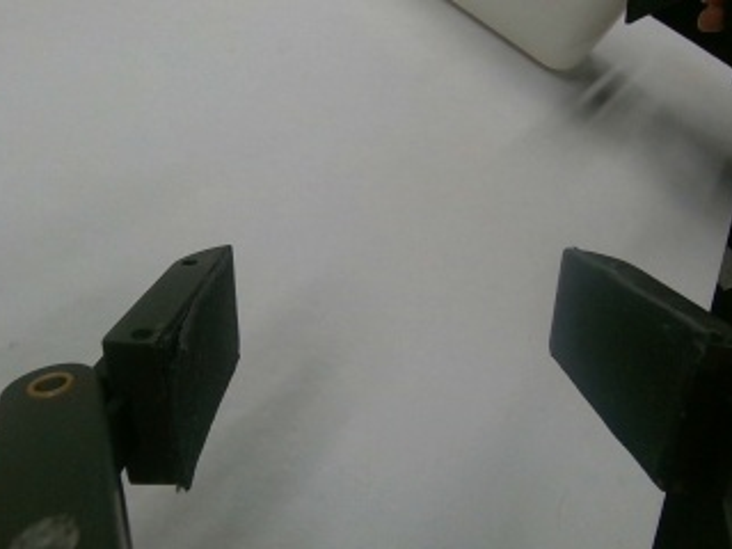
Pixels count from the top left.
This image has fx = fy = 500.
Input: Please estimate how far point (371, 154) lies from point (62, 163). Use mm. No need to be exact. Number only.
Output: 128
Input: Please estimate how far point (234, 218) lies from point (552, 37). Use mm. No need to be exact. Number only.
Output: 260
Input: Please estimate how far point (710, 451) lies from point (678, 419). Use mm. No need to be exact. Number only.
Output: 7
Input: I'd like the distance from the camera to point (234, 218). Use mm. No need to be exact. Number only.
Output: 185
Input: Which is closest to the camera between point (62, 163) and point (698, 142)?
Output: point (62, 163)
